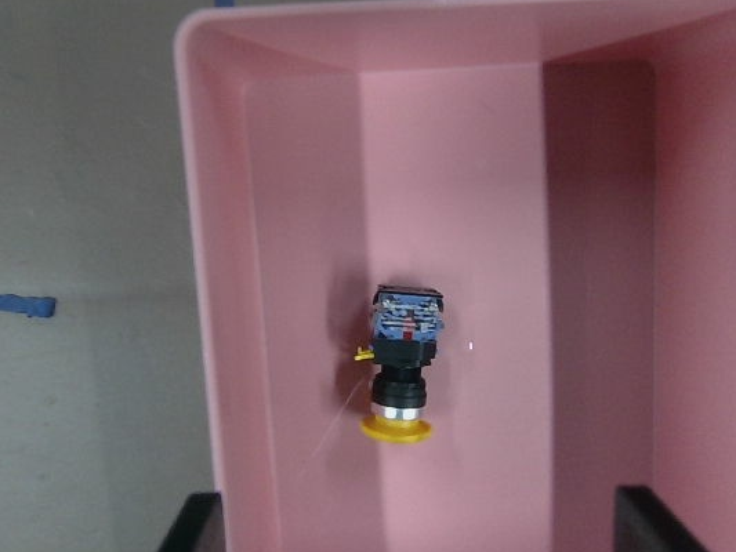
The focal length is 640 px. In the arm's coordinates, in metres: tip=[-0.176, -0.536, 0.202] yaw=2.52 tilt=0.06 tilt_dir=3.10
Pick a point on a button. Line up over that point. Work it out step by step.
Button: at (402, 362)
Going straight down, the gripper lands at: (376, 361)
Gap right in the picture: about 0.014 m
Gap up in the picture: about 0.000 m
Picture right, in the arm's axes = (cos(yaw), sin(yaw)) = (cos(2.52), sin(2.52)) = (-0.813, 0.582)
Picture up, in the arm's axes = (-sin(yaw), cos(yaw)) = (-0.582, -0.813)
Move = gap right * picture right + gap up * picture up = 0.014 * (-0.813, 0.582) + 0.000 * (-0.582, -0.813) = (-0.011, 0.008) m
Goal = tip + move = (-0.176, -0.536) + (-0.011, 0.008) = (-0.187, -0.528) m
Length of the move = sqrt((-0.011)^2 + 0.008^2) = 0.014 m
Lined up before the move (within 0.02 m)? 0.014 < 0.02, so yes
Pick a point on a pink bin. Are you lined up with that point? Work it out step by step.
Pink bin: at (228, 356)
Going straight down, the gripper lands at: (376, 361)
Gap right in the picture: about -0.064 m
Gap up in the picture: about 0.014 m
Picture right, in the arm's axes = (cos(yaw), sin(yaw)) = (cos(2.52), sin(2.52)) = (-0.813, 0.582)
Picture up, in the arm's axes = (-sin(yaw), cos(yaw)) = (-0.582, -0.813)
Move = gap right * picture right + gap up * picture up = -0.064 * (-0.813, 0.582) + 0.014 * (-0.582, -0.813) = (0.044, -0.049) m
Goal = tip + move = (-0.176, -0.536) + (0.044, -0.049) = (-0.132, -0.585) m
Length of the move = sqrt(0.044^2 + (-0.049)^2) = 0.066 m
Lined up (within 0.02 m)? 0.066 >= 0.02, so no
